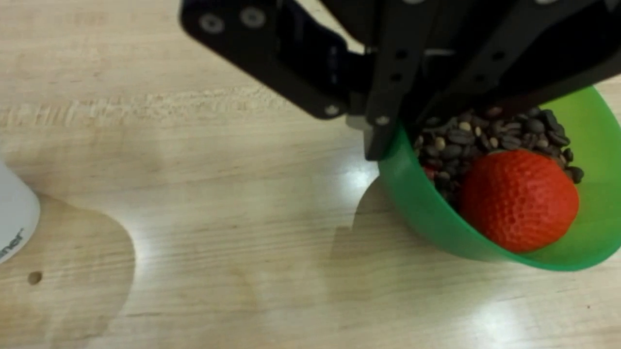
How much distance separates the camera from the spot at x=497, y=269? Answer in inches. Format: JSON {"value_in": 7.9}
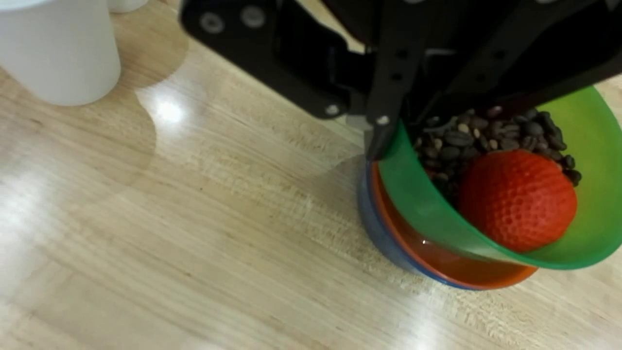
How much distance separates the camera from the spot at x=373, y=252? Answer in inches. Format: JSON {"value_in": 9.1}
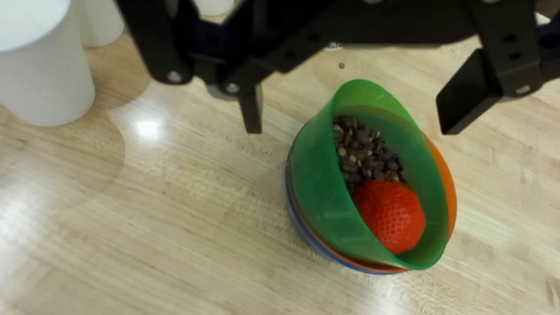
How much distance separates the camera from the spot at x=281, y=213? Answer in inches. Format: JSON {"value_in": 9.2}
